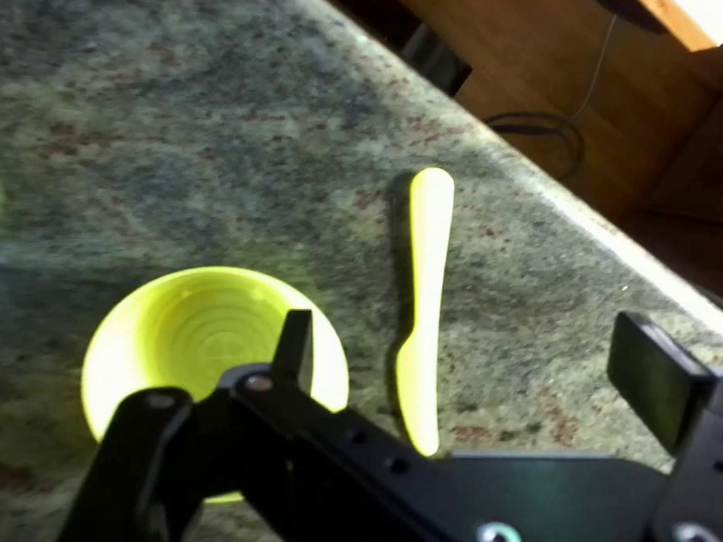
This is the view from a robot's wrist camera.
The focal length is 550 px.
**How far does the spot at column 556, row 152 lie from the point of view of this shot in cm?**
125cm

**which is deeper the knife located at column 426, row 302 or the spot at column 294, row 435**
the knife located at column 426, row 302

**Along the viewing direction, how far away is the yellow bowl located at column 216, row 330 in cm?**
30cm

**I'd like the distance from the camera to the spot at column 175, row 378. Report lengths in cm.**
30cm

